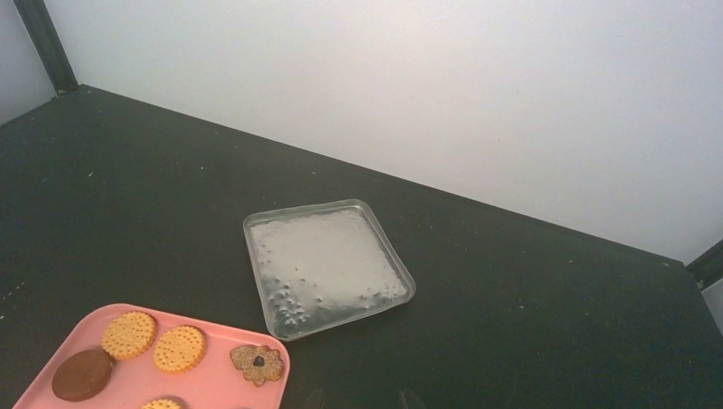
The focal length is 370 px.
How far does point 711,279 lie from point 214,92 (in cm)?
87.6

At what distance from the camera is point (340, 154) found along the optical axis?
65.2cm

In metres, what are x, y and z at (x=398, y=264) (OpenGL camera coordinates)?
(0.054, -0.078, -0.487)

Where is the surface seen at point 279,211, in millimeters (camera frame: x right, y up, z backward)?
(-109, -9, -518)

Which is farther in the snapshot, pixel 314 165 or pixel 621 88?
pixel 314 165

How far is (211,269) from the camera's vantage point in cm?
45.1

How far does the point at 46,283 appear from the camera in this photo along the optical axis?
408mm

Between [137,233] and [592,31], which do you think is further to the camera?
[137,233]

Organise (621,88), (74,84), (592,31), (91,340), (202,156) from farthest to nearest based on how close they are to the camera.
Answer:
(74,84) → (202,156) → (621,88) → (592,31) → (91,340)

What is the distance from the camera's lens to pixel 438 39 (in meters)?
0.484

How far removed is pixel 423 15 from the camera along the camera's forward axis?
470 mm

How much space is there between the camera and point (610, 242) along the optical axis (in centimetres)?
59.7

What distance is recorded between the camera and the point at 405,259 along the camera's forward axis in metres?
0.508

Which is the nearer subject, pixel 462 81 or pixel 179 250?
pixel 179 250

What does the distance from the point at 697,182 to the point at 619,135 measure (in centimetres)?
13.8

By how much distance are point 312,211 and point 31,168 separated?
0.409 metres

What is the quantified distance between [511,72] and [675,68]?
0.593 ft

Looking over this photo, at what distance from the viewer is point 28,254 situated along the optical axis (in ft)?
1.408

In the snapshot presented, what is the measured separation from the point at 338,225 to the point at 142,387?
29.1 cm

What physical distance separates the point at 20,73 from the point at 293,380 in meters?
0.722

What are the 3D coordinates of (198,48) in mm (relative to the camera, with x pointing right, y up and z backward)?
(-258, 254, -594)

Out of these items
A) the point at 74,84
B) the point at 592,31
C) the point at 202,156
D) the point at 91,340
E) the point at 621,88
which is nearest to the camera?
the point at 91,340

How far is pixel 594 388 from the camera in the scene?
1.354ft
